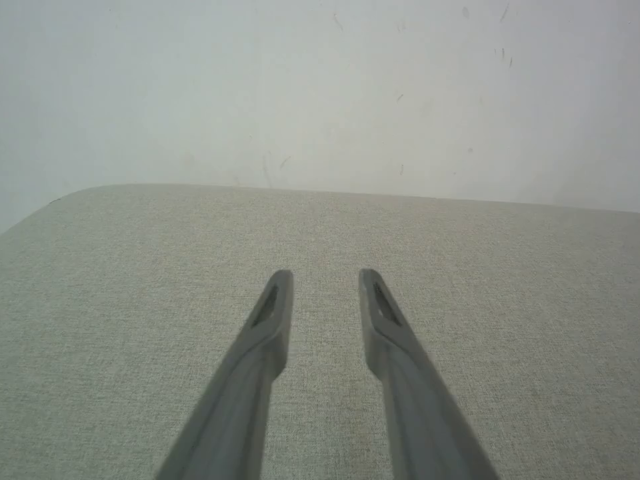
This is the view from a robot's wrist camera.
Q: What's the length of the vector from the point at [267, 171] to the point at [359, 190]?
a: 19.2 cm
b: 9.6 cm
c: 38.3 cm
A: a: 19.2 cm
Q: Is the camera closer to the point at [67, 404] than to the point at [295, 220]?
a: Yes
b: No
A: a: Yes
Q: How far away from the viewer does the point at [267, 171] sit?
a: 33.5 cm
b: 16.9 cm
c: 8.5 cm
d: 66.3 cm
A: d: 66.3 cm
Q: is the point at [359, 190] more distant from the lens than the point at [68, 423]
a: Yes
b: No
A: a: Yes
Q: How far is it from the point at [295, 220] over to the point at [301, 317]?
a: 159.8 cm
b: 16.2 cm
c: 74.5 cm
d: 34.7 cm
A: b: 16.2 cm
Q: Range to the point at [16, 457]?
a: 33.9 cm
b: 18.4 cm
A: b: 18.4 cm
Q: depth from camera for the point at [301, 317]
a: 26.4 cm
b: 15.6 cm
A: a: 26.4 cm
